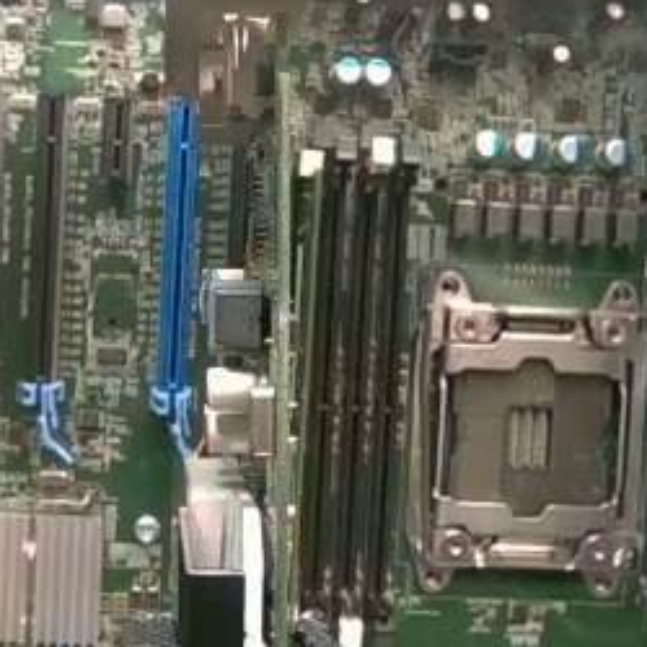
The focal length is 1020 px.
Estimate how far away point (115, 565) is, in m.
0.327
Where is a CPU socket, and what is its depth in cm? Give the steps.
Position in the image: (529, 397)
Edge pixels: (520, 568), (535, 307)
Size in pixels = √((535 − 520)² + (568 − 307)²) = 261 px
Physical size ≈ 8.4 cm
Distance from the camera = focal length × physical size / size in pixels = 1020 × 8.4 / 261 = 32.8 cm
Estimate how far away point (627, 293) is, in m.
0.327
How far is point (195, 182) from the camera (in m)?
0.320
